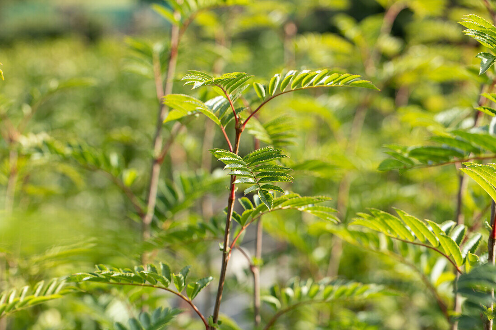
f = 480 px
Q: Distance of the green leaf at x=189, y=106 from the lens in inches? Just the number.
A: 13.6
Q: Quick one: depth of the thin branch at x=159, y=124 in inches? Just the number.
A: 20.5
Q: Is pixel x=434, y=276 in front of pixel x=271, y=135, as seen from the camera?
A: no
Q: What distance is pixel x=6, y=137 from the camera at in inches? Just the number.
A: 21.3
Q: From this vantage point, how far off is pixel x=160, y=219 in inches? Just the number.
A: 20.7
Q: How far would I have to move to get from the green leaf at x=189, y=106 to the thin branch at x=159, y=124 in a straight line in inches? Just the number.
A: 7.2
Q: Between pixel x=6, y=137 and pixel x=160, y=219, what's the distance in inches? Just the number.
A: 7.9
